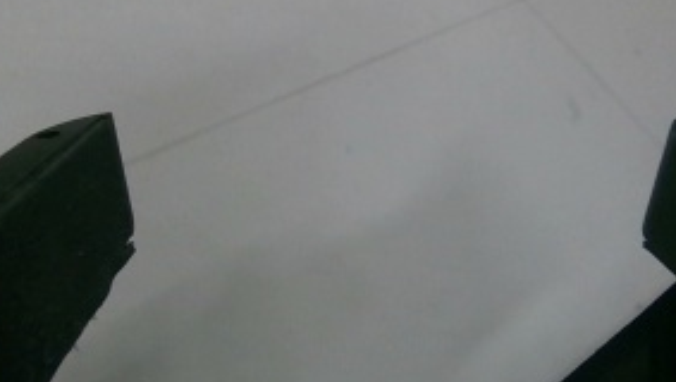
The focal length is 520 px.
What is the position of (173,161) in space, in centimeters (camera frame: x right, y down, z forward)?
(-4.3, -0.8, 13.8)

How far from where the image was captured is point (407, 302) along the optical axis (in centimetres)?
13.1

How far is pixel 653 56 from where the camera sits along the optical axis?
18.9 centimetres

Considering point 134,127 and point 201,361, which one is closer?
point 201,361

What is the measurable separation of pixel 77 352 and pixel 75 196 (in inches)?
2.31

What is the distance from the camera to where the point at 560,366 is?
0.425 feet

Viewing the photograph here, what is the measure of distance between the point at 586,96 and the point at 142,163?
0.144m

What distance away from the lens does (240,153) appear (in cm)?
14.2

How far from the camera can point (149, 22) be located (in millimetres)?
157

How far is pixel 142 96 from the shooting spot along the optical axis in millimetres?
145

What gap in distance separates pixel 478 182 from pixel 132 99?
0.332 feet

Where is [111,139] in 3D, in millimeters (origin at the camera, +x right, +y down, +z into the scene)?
(-34, -8, 78)

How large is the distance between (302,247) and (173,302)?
3.3 centimetres

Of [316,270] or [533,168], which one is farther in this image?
[533,168]

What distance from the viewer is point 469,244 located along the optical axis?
0.462ft

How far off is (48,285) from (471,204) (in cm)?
11.1

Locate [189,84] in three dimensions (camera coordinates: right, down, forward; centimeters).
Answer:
(-4.3, -3.1, 15.0)

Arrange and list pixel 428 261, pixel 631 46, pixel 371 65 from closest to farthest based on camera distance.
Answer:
pixel 428 261
pixel 371 65
pixel 631 46

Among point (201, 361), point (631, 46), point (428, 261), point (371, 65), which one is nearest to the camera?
point (201, 361)

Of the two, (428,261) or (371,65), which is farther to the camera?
(371,65)

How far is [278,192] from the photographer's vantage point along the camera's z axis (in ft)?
0.455

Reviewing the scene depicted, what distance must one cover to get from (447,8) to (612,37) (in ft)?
0.215

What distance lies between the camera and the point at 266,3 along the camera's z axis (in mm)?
169
